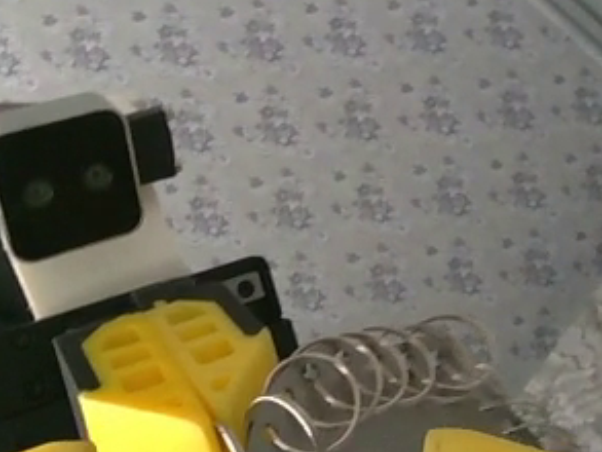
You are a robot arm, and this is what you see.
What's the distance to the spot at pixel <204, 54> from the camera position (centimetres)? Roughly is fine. 79cm from the camera.
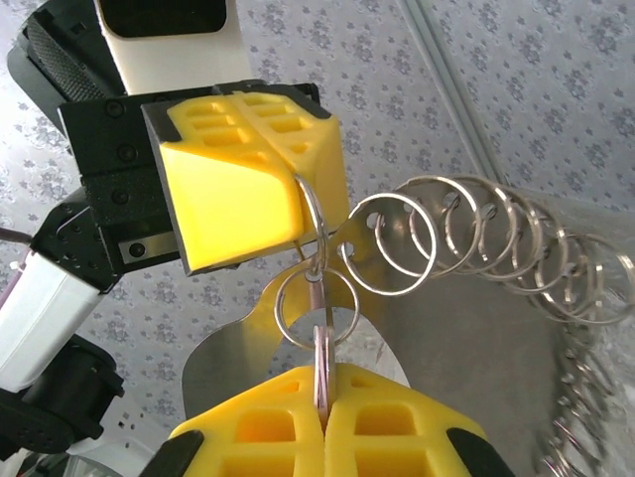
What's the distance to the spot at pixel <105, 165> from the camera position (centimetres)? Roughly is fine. 14cm from the camera.
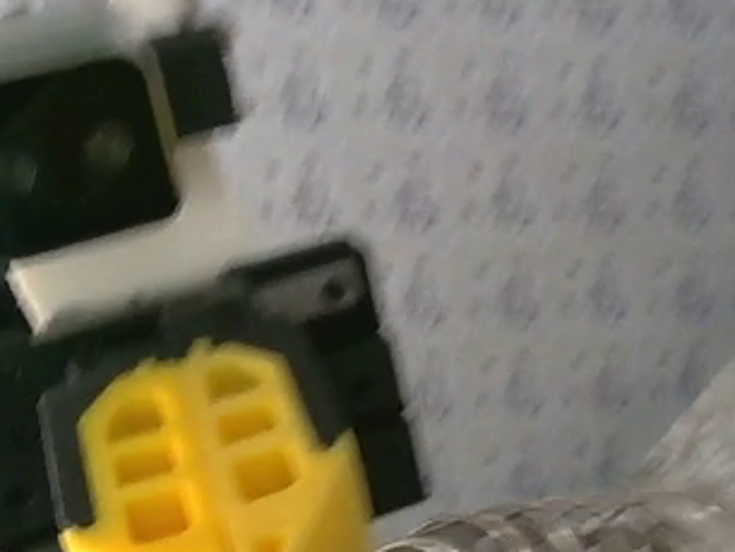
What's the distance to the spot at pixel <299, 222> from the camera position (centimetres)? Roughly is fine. 79cm from the camera.
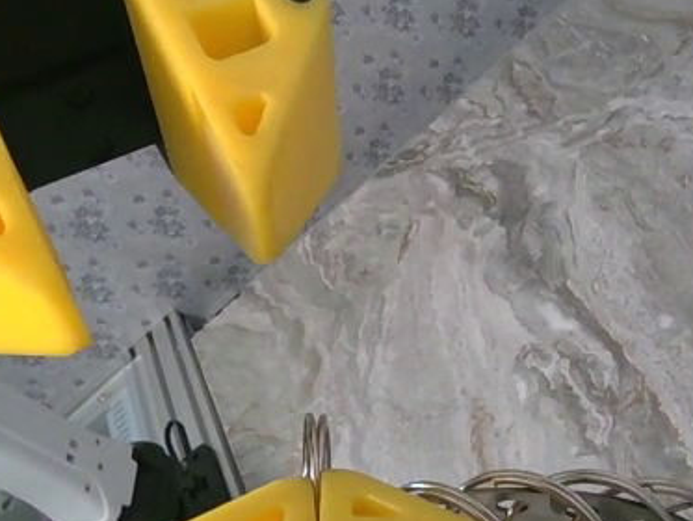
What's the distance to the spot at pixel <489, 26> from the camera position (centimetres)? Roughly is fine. 85cm from the camera.
